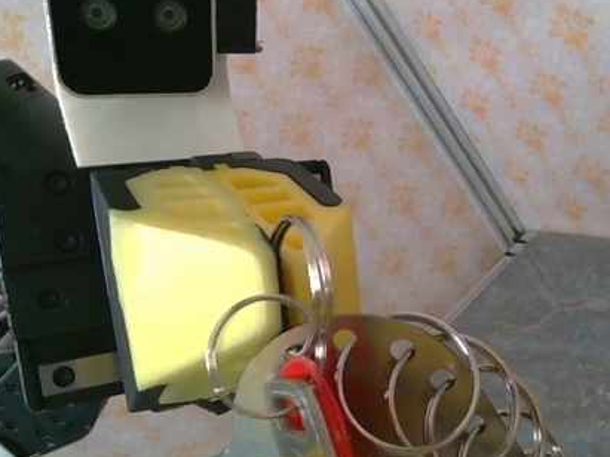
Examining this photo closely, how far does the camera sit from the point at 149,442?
78.8cm

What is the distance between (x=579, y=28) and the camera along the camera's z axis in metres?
0.591

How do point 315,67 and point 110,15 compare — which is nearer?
point 110,15

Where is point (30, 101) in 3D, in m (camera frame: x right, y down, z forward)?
(-0.104, -0.048, 0.228)

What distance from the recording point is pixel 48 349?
0.536 feet

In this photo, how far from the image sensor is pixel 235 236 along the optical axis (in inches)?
4.05

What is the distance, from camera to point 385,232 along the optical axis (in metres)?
0.884

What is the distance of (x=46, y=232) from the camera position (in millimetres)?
155

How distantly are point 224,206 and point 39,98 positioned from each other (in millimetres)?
150

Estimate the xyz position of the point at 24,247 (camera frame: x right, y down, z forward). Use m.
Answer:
(-0.072, 0.005, 0.153)

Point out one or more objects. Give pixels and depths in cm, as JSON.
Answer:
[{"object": "red keys", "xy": [330, 441], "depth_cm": 8.3}]

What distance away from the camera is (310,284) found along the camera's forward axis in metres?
0.100

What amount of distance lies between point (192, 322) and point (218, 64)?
95mm

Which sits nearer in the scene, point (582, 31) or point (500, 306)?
point (582, 31)

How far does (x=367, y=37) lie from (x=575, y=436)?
593 mm

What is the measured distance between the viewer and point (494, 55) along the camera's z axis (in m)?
0.719

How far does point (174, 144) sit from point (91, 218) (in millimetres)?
32

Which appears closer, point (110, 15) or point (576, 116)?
point (110, 15)
